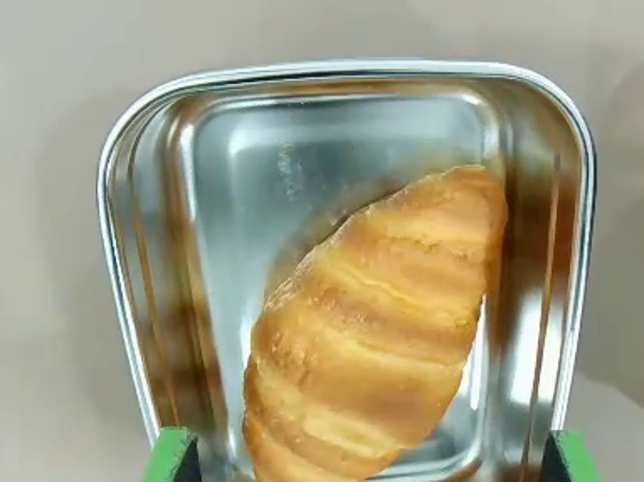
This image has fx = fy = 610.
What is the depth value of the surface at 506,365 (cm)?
Close to 20.7 cm.
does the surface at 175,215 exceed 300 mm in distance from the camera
nope
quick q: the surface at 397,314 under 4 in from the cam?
nope
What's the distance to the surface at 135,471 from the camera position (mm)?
248 mm, roughly.
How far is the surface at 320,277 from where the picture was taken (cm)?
About 18.7 cm from the camera.
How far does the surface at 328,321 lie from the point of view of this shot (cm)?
It's about 18.0 cm away.
